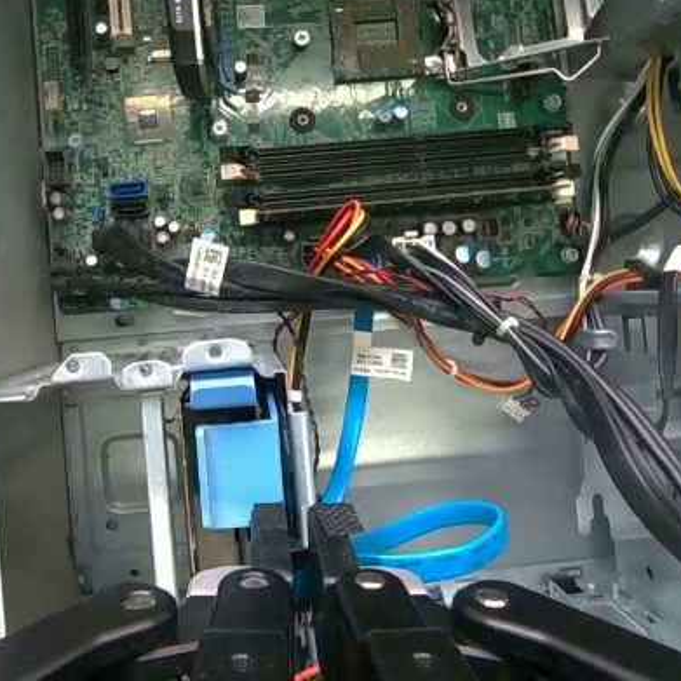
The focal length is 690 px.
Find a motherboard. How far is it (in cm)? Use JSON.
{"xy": [246, 23], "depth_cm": 32.3}
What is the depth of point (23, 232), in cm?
27.4
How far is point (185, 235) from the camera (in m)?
0.317
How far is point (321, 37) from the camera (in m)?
0.324
